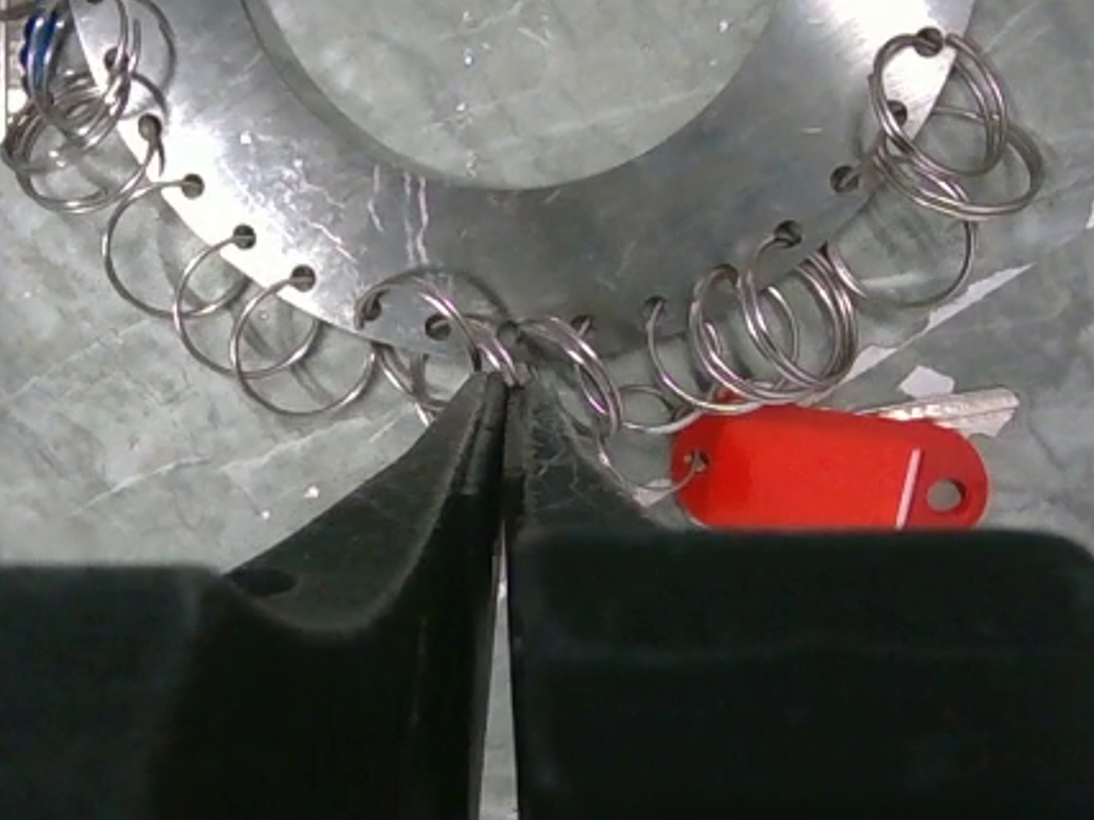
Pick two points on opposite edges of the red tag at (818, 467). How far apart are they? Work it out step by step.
Real span: about 4.7 cm
Edges: (674, 466), (984, 470)
Span in pixels = sqrt((984 - 674)^2 + (470 - 466)^2) = 310 px
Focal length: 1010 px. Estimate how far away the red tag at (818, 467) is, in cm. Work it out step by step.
Distance from the camera = focal length * real span / span in pixels = 1010 * 4.7 / 310 = 15.3 cm
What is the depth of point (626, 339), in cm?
15.6
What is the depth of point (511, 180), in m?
0.159
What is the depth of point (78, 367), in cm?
17.1
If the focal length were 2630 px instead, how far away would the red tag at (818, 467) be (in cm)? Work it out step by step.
Distance from the camera = focal length * real span / span in pixels = 2630 * 4.7 / 310 = 39.9 cm
